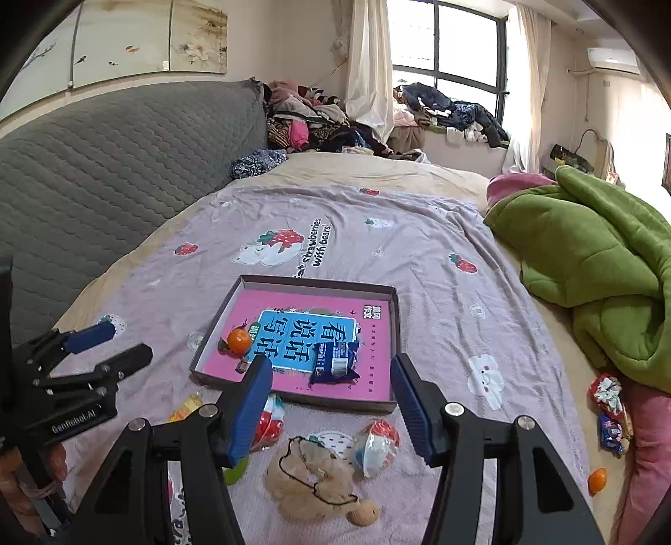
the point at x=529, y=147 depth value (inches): 65.8
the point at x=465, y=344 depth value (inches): 15.3
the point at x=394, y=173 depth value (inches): 45.1
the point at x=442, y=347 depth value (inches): 15.4
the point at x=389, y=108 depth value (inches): 75.0
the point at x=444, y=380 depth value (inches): 13.6
